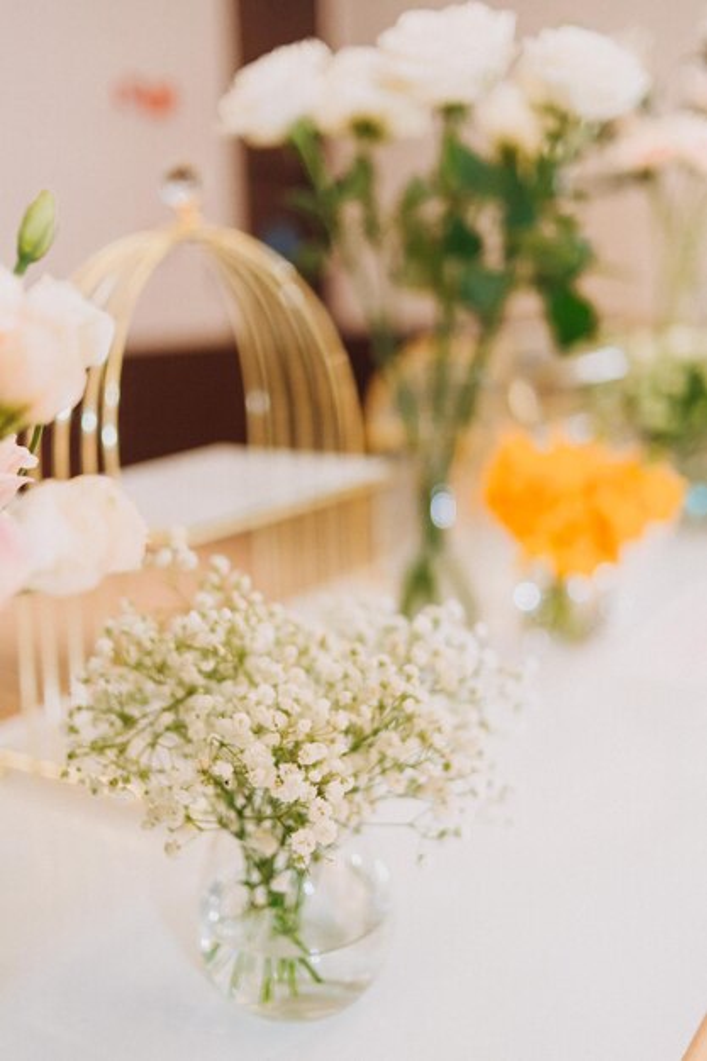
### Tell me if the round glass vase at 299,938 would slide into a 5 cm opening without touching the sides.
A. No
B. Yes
A

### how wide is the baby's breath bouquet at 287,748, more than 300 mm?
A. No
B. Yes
A

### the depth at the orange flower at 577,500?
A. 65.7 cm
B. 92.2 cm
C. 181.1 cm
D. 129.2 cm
D

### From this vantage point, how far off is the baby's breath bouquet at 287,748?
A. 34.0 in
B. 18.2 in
A

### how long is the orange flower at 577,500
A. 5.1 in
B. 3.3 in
A

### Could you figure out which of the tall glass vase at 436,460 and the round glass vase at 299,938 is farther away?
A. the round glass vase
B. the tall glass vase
B

